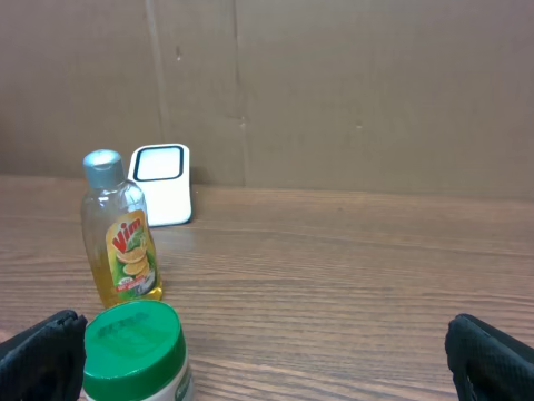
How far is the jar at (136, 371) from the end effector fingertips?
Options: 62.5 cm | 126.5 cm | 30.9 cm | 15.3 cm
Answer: 15.3 cm
